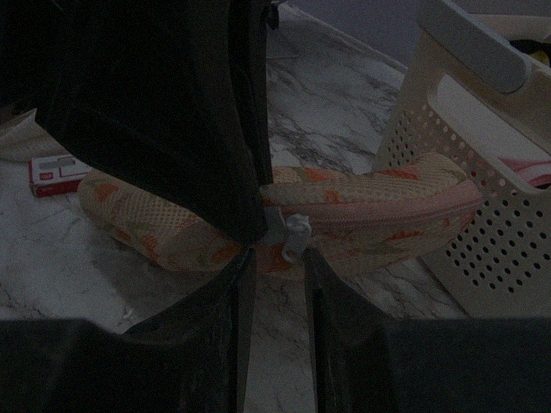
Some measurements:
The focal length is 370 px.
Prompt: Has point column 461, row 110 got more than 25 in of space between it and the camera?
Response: nope

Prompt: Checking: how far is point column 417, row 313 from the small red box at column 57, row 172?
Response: A string stretched from point column 417, row 313 to the small red box at column 57, row 172 would measure 13.1 in.

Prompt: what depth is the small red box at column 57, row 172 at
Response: From where the picture was taken, the small red box at column 57, row 172 is about 13.2 in away.

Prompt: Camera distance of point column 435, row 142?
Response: The camera depth at point column 435, row 142 is 11.5 in.

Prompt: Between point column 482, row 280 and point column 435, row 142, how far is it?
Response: In the real scene, point column 435, row 142 and point column 482, row 280 are separated by 4.5 in, point to point.

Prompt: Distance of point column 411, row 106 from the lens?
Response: Point column 411, row 106 appears at a camera distance of 12.5 in.

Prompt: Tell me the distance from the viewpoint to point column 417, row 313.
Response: The distance between the camera and point column 417, row 313 comes out to 12.0 in.

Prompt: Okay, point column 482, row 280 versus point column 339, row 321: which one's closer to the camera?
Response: Comparing point column 482, row 280 with point column 339, row 321, the nearer to the camera is point column 339, row 321.

